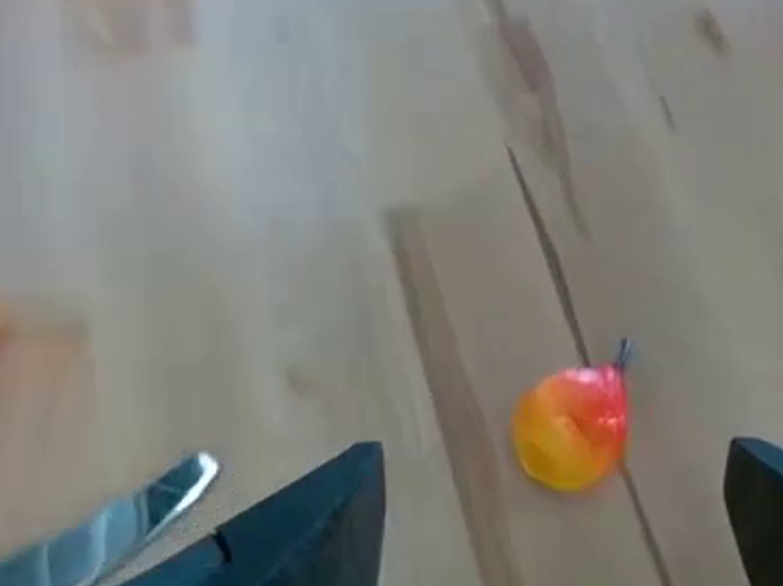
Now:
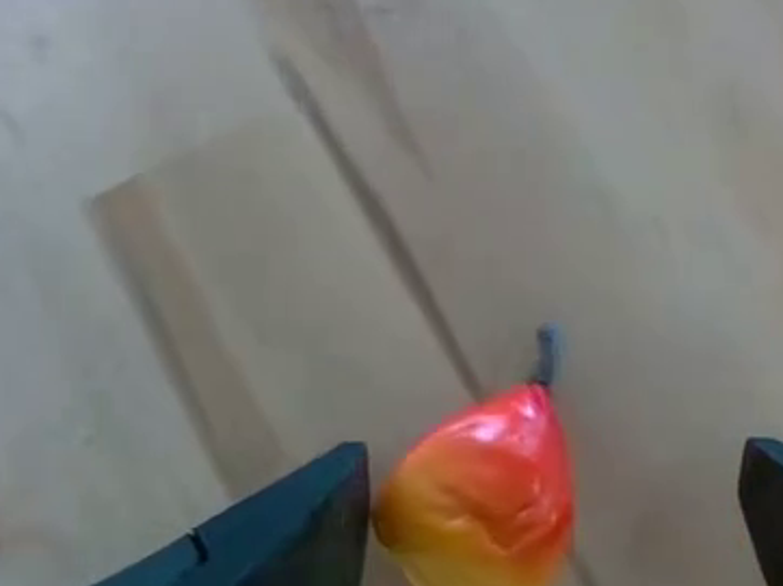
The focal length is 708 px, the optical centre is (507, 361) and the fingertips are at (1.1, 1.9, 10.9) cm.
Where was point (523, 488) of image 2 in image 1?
[601, 410]
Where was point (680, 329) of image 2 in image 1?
[717, 360]
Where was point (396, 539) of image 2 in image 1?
[523, 433]
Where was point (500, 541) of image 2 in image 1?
[584, 434]
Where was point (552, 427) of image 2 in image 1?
[622, 388]
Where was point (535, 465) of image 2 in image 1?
[610, 400]
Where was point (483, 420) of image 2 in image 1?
[585, 372]
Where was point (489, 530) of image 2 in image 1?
[579, 427]
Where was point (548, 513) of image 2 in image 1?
[612, 427]
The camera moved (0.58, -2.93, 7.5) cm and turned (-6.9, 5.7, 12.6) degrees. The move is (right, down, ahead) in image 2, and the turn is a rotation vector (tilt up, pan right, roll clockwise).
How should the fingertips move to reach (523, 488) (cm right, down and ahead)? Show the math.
Same point in image 1: (601, 410)
Lens distortion: small
Without the rotation = (601, 410) rotated by (6.9, -5.7, -12.6) degrees = (530, 311)
Shift in y = 311 - 488 = -177 px
Pixels from centre = 311 - 361 = -50 px
Depth = (focal length * move down - pixels from centre * move ahead) / shift = (708 * (-2.93) - (-50) * 7.5) / (-177) = (-2074.44 - (-375)) / (-177) = -1699.44 / (-177) = 9.6 cm
Right of the camera = (x - centre x) * depth / focal length = (523 - 507) * 9.6 / 708 = 0.2 cm
Down from the camera = (y - centre y) * depth / focal length = (488 - 361) * 9.6 / 708 = 1.7 cm
Offset = (right, down, depth) - fingertips = (0.2, 1.7, 9.6) - (1.1, 1.9, 10.9) = (-0.9, -0.2, -1.3) cm
Between the fingers? yes
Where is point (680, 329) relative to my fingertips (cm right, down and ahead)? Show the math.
Same point in image 1: (717, 360)
Lens distortion: small
Without the rotation = (717, 360) rotated by (6.9, -5.7, -12.6) degrees = (630, 238)
Shift in y = 238 - 329 = -91 px
Pixels from centre = 238 - 361 = -123 px
Depth = (focal length * move down - pixels from centre * move ahead) / shift = (708 * (-2.93) - (-123) * 7.5) / (-91) = (-2074.44 - (-922.5)) / (-91) = -1151.94 / (-91) = 12.7 cm
Right of the camera = (x - centre x) * depth / focal length = (680 - 507) * 12.7 / 708 = 3.1 cm
Down from the camera = (y - centre y) * depth / focal length = (329 - 361) * 12.7 / 708 = -0.6 cm
Offset = (right, down, depth) - fingertips = (3.1, -0.6, 12.7) - (1.1, 1.9, 10.9) = (2.0, -2.5, 1.8) cm
Between the fingers? no
